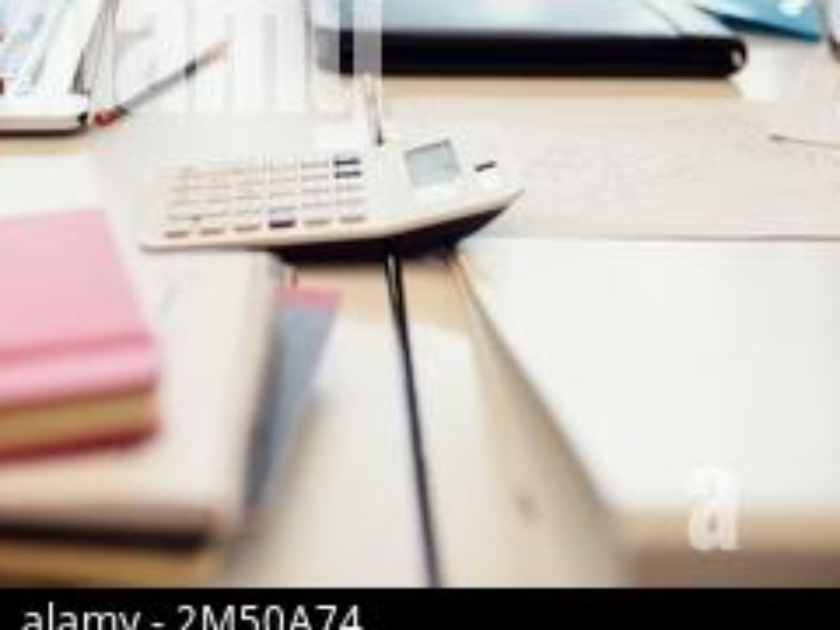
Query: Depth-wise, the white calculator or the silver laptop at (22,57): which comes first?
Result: the white calculator
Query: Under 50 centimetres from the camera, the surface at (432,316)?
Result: nope
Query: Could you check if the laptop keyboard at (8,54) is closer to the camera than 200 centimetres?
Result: yep
